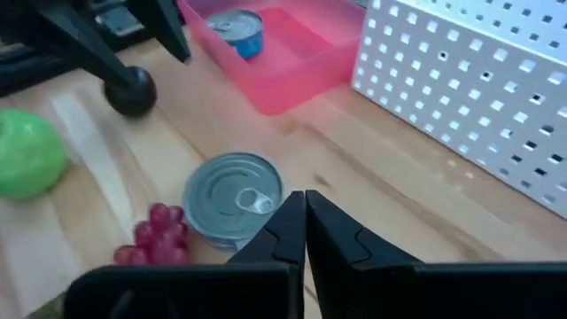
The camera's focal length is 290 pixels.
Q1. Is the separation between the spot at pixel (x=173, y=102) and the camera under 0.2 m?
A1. No.

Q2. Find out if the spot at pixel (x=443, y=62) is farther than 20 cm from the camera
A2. Yes.

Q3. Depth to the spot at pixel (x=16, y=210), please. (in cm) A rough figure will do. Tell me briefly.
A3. Along the camera's viewing axis, the spot at pixel (x=16, y=210) is 27 cm out.

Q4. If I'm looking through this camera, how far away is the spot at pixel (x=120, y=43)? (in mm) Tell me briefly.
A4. The range from the camera to the spot at pixel (x=120, y=43) is 431 mm.

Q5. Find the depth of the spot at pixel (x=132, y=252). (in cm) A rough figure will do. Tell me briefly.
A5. Seen from the camera, the spot at pixel (x=132, y=252) lies at a depth of 20 cm.

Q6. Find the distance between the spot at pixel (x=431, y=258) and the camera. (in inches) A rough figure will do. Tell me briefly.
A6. From the lens, the spot at pixel (x=431, y=258) is about 10 in away.

